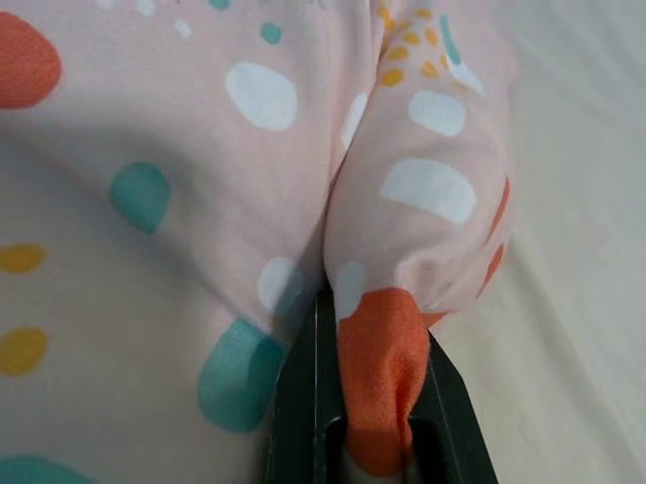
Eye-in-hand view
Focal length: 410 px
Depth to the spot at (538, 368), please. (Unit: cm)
Depth: 32 cm.

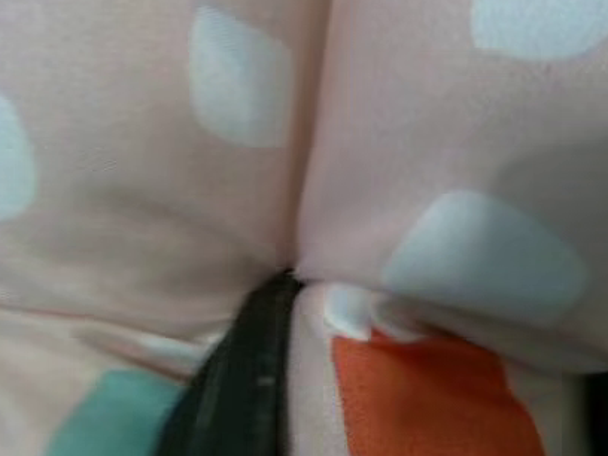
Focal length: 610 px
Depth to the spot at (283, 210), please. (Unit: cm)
Depth: 9 cm.

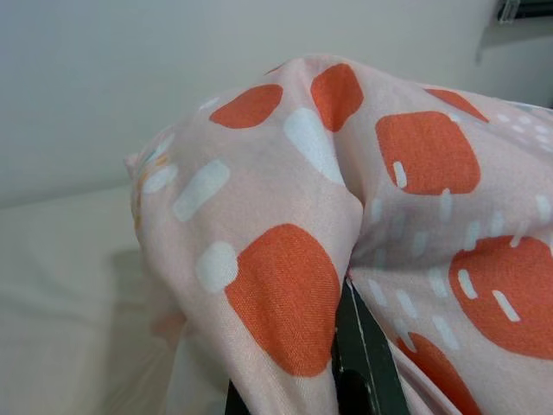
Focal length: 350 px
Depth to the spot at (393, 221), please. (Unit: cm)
Depth: 9 cm.

